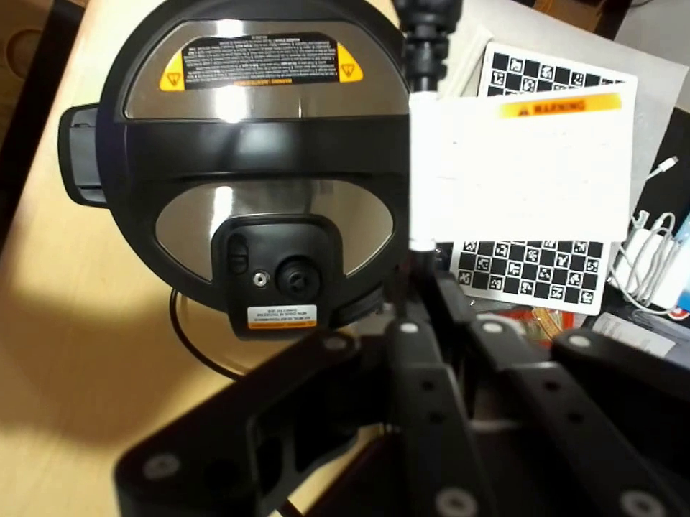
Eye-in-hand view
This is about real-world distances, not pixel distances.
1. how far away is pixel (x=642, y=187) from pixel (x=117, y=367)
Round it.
About 0.71 m
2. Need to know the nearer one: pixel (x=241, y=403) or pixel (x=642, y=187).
Pixel (x=241, y=403)
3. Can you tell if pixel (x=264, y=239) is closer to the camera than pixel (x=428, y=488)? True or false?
False
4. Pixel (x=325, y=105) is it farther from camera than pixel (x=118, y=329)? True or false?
False
